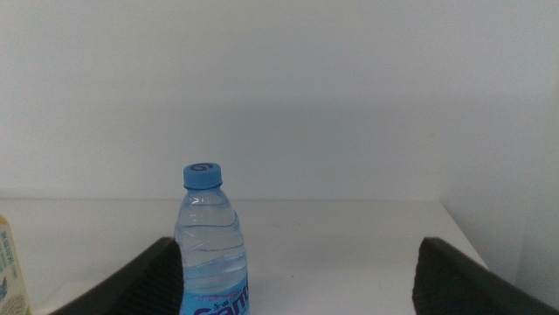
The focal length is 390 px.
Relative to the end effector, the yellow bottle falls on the left.
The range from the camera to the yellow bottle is 34.5 cm.
